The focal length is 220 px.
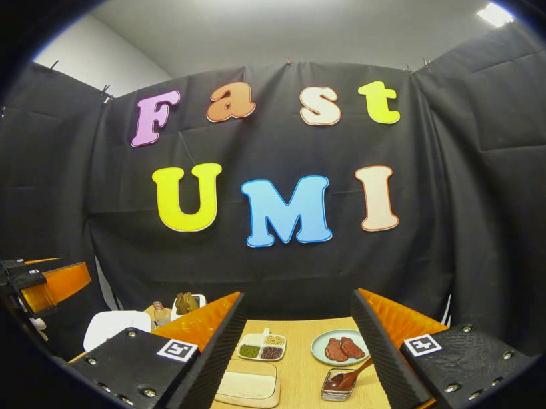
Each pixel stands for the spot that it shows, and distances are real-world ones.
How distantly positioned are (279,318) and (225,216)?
21.88 inches

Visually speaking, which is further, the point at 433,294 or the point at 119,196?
the point at 119,196

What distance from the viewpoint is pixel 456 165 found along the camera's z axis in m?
0.652

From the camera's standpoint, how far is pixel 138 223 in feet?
2.857

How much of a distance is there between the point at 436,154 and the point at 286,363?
3.718ft

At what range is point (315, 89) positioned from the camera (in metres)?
0.858

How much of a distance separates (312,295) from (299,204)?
440 mm

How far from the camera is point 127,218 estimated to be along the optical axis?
873 millimetres

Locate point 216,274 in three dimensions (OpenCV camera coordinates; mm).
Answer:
(-246, 336, 849)

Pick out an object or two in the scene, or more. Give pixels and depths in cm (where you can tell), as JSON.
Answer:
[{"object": "table", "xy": [300, 387]}, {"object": "white chopstick holder", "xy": [195, 300], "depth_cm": 66.7}, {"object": "white rice cooker", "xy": [111, 326]}, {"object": "dark brown spoon", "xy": [348, 379]}]

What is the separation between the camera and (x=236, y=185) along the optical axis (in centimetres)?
85.1

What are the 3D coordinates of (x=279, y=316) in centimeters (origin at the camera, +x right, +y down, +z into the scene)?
(1.7, 55.4, 82.6)

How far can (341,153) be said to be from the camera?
83.5 cm

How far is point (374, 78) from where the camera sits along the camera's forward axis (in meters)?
0.856

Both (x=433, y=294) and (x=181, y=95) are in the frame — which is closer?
(x=433, y=294)

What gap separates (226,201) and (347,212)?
0.487m

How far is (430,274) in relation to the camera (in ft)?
2.355
